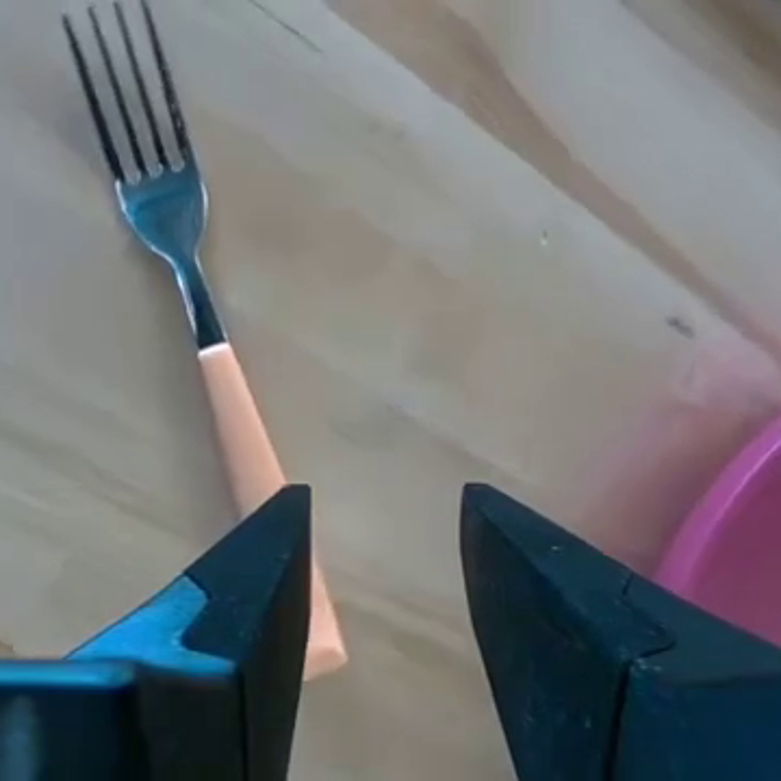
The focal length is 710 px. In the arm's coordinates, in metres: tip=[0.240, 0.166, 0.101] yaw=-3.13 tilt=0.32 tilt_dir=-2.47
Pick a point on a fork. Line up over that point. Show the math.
Fork: at (191, 309)
Spot straight below the gripper: (270, 402)
Offset right in the image ~ -0.024 m
Offset up in the image ~ 0.030 m
Image right, in the arm's axes = (cos(yaw), sin(yaw)) = (cos(-3.13), sin(-3.13)) = (-1.000, -0.012)
Image up, in the arm's axes = (-sin(yaw), cos(yaw)) = (0.012, -1.000)
Move = offset right * image right + offset up * image up = -0.024 * (-1.000, -0.012) + 0.030 * (0.012, -1.000) = (0.024, -0.030) m
Target = tip + move = (0.240, 0.166) + (0.024, -0.030) = (0.264, 0.136) m
Length of the move = sqrt(0.024**2 + (-0.030)**2) = 0.038 m
Lined up already (within 0.02 m)? 0.038 >= 0.02, so no
